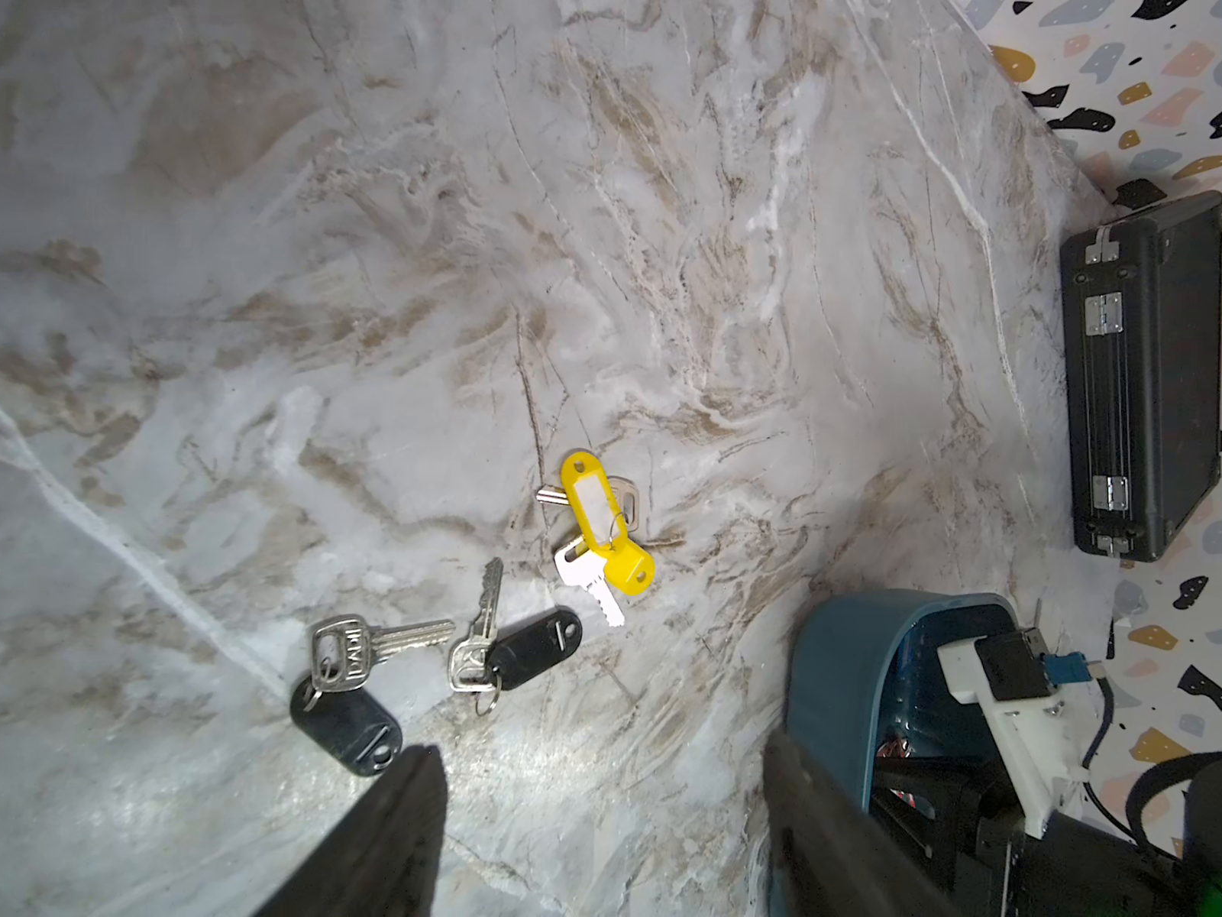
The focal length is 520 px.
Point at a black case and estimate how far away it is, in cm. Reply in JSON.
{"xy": [1142, 269], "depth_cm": 43.6}
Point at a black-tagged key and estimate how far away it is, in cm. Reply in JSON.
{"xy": [347, 724], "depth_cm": 19.8}
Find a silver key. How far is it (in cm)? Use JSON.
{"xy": [470, 654], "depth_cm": 22.3}
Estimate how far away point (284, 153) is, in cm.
17.9
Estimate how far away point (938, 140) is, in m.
0.371
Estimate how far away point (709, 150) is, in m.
0.270
